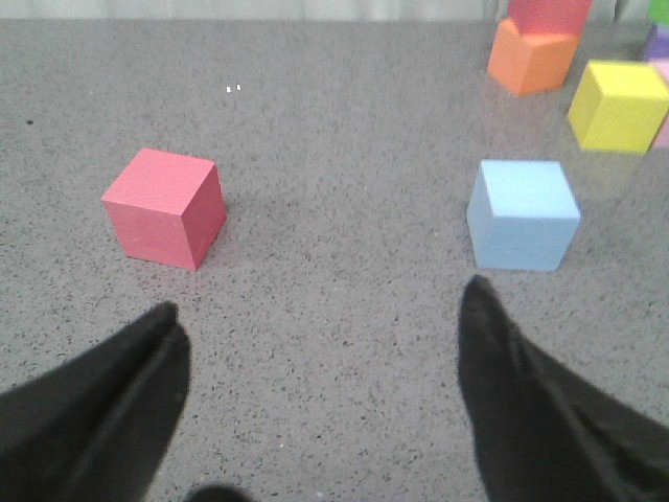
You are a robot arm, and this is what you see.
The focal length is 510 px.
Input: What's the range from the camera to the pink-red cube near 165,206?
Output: Approximately 35.2 cm
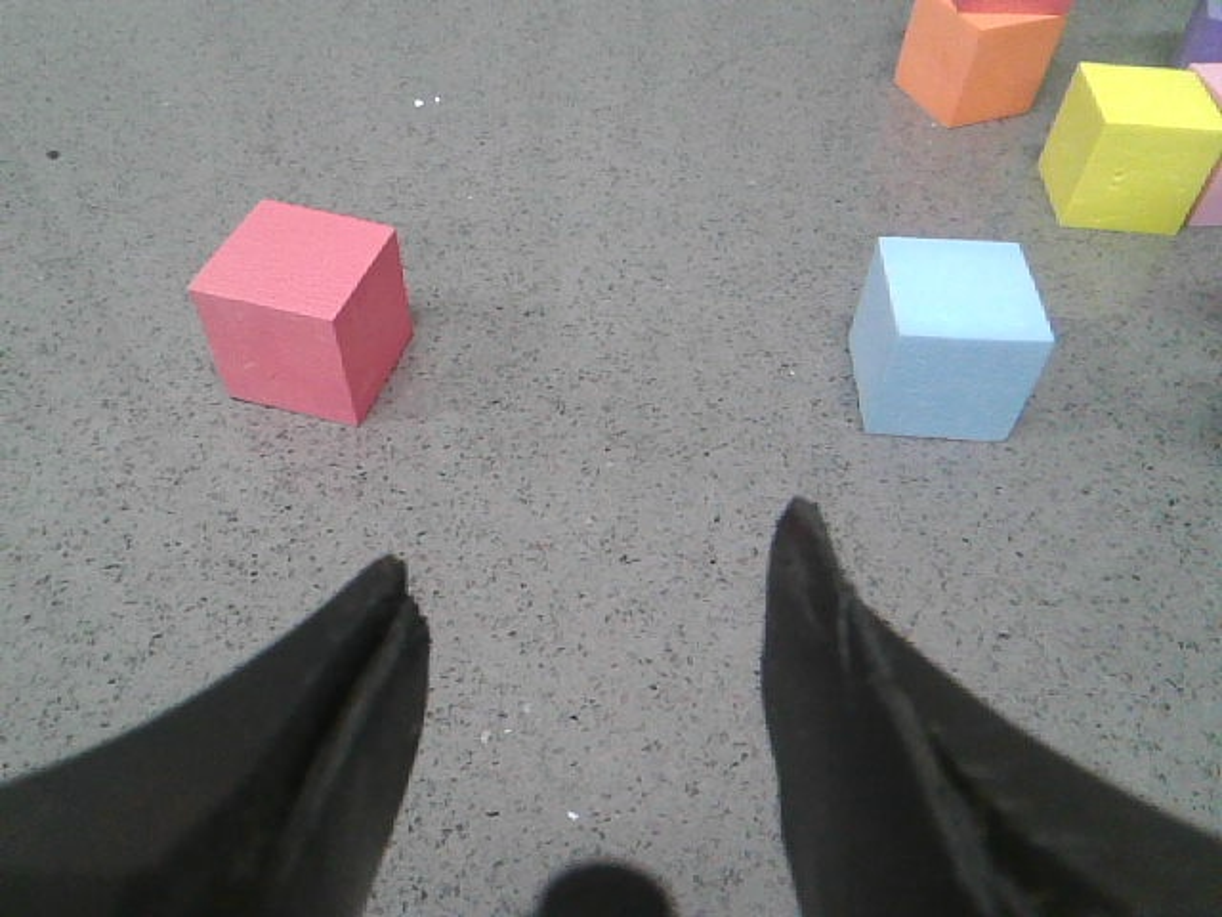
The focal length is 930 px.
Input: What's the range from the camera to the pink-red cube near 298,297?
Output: Approximately 35.6 cm
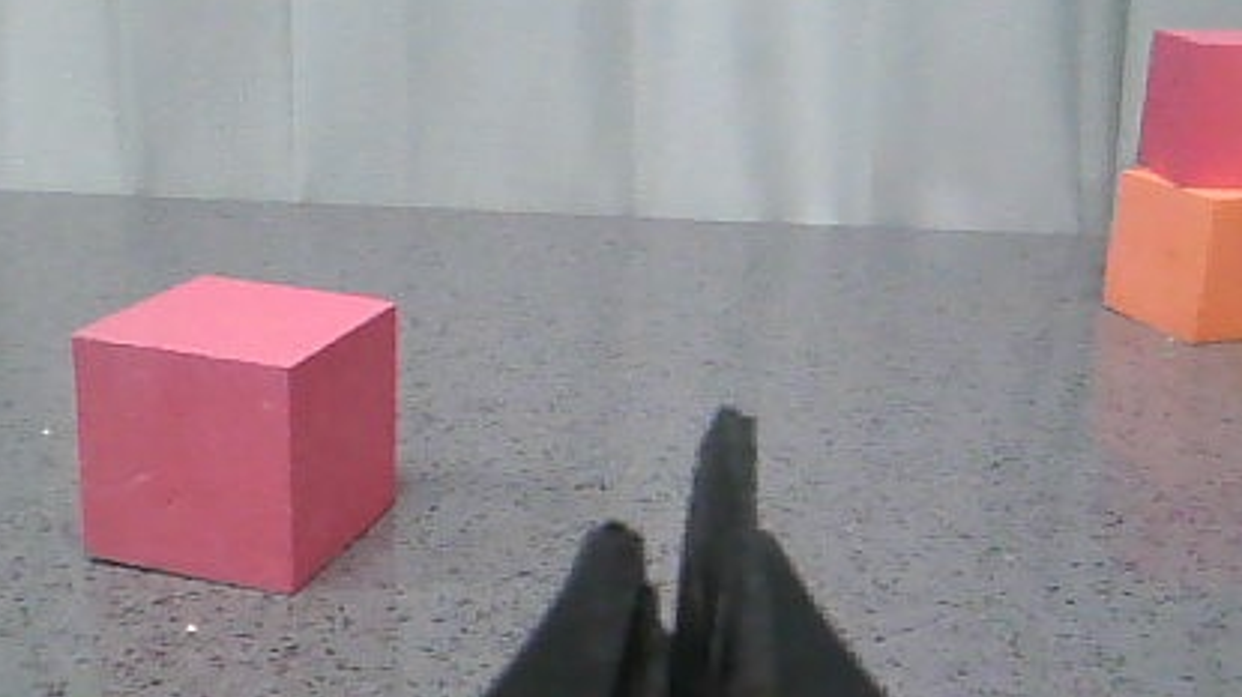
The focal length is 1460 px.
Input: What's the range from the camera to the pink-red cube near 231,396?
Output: Approximately 35.8 cm
